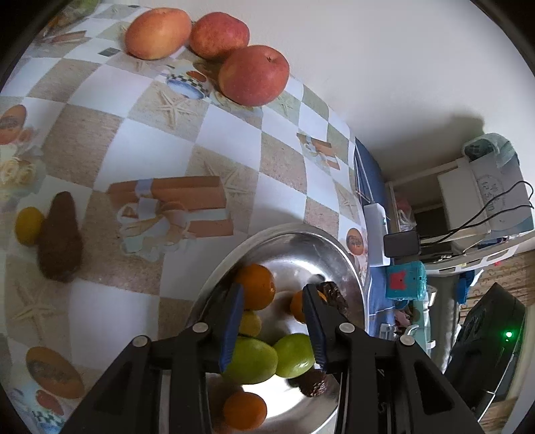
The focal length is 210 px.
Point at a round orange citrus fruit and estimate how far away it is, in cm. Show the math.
Position in the image: (255, 277)
Edge pixels: (248, 265), (264, 308)
Apparent size = √((264 - 248)² + (308 - 265)²) = 46 px
Physical size ≈ 3.5 cm
Depth = focal length · physical size / apparent size = 210 · 3.5 / 46 = 16.0 cm
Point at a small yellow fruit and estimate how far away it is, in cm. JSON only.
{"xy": [251, 323], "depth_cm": 14.3}
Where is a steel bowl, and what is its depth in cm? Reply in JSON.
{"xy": [300, 253], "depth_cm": 19.9}
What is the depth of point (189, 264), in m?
0.14
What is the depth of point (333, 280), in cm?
23.1
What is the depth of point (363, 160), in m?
0.41
